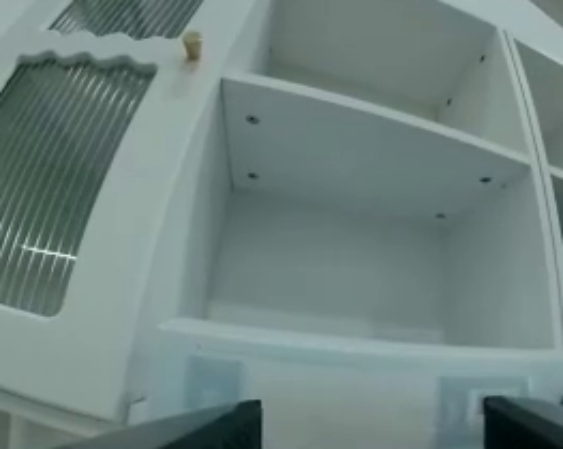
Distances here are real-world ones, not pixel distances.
As the crow flies, pixel x=559, y=415 to pixel x=97, y=73 is 42.8 centimetres.
Measured from the camera, pixel x=230, y=187 is 53.2 centimetres away.
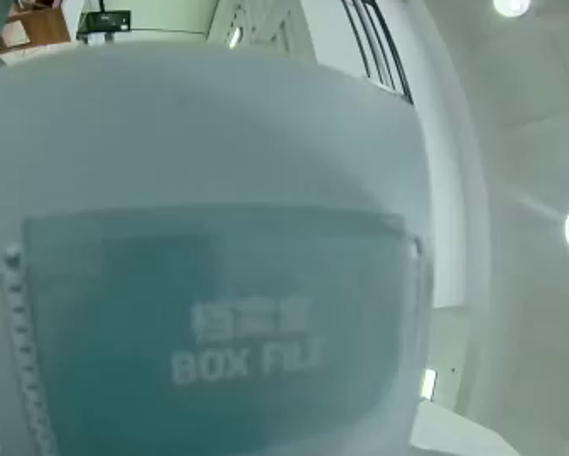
As the crow flies, pixel x=220, y=240 to pixel x=85, y=308 is 2.6 centimetres.
Measured from the camera, pixel x=379, y=377 is 5.9 centimetres away.
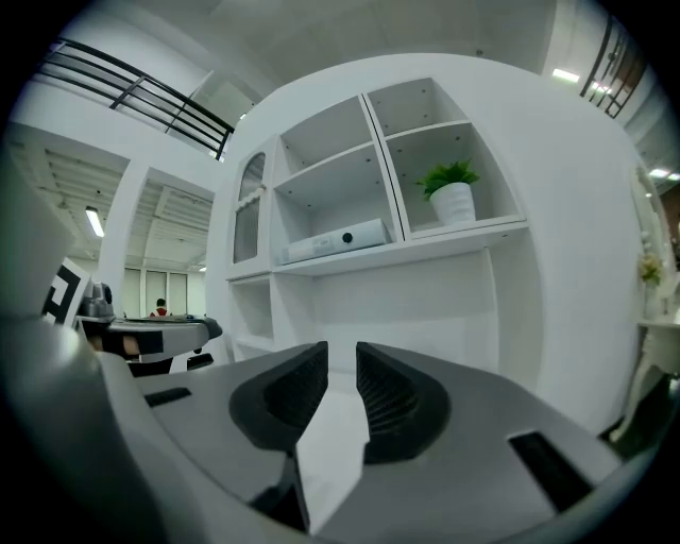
As the crow flies, pixel x=192, y=257 to pixel x=319, y=237 is 493.0 centimetres.
Measured from the camera, pixel x=473, y=210 is 29.9 centimetres away.
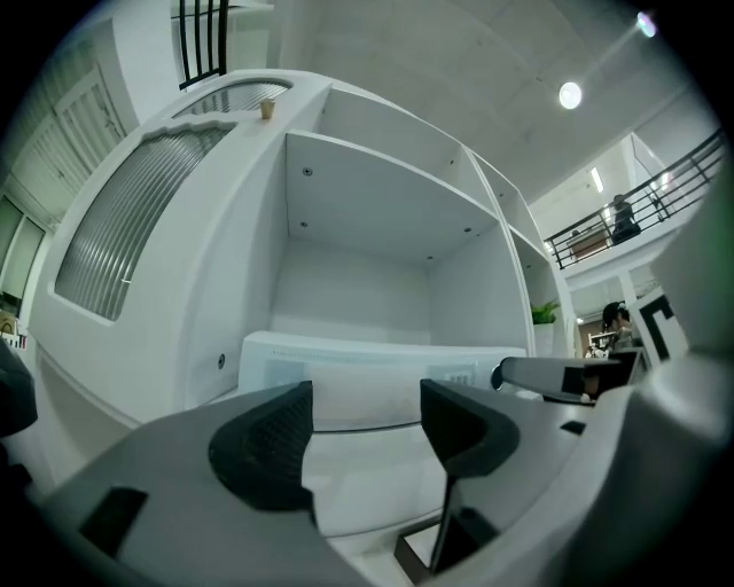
As the crow flies, pixel x=437, y=334 to pixel x=265, y=349 is 41.0 centimetres.
Measured from the camera, pixel x=323, y=214 is 31.7 centimetres away.
